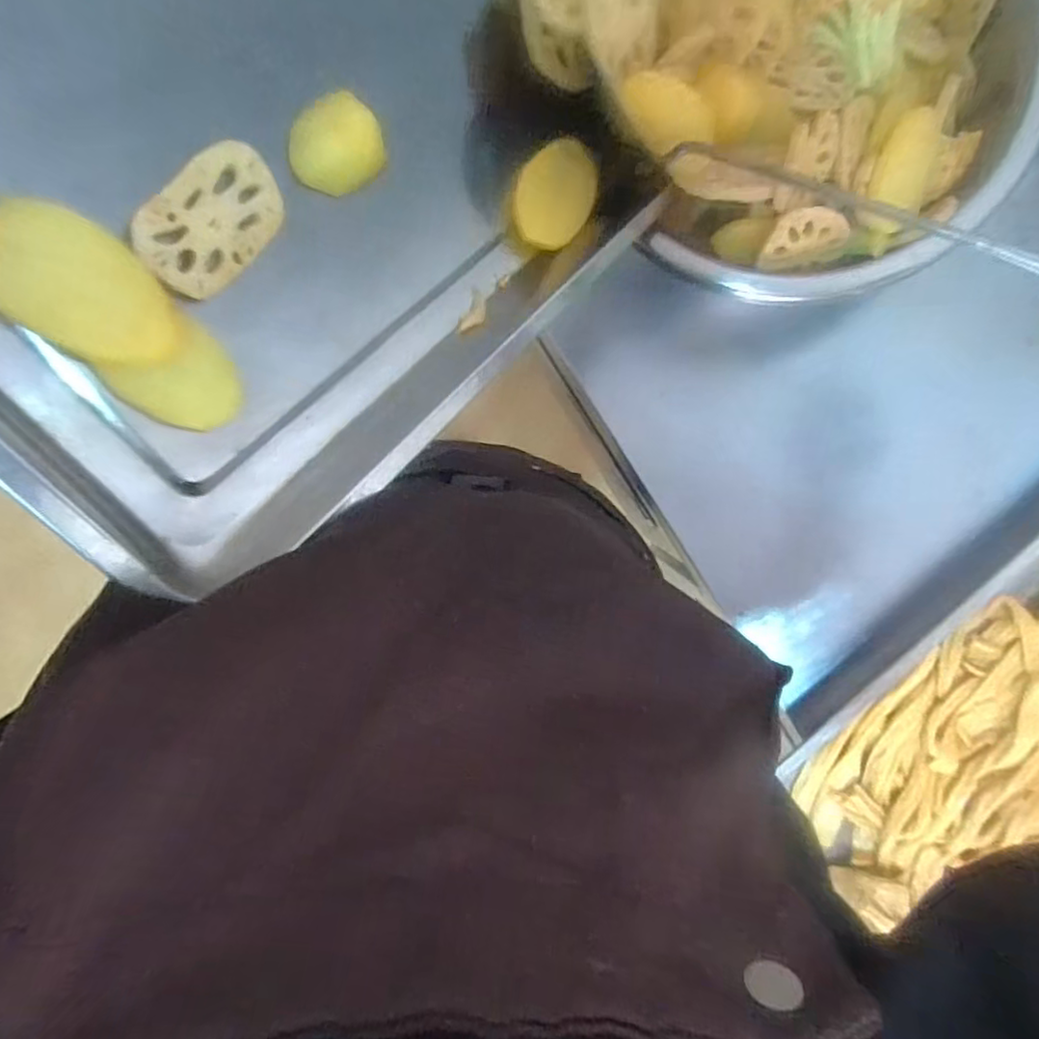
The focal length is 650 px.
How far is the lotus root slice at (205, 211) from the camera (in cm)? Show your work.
Edge pixels: (154, 274), (268, 165)
Actual size ~ 7.5 cm
Size in pixels = sqrt((268 - 154)**2 + (274 - 165)**2) = 158 px
Distance from the camera = focal length * actual size / size in pixels = 650 * 7.5 / 158 = 30.9 cm
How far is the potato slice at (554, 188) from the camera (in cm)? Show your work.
Edge pixels: (554, 140), (554, 252)
Actual size ~ 7.8 cm
Size in pixels = 252 - 140 = 112 px
Distance from the camera = focal length * actual size / size in pixels = 650 * 7.8 / 112 = 45.3 cm
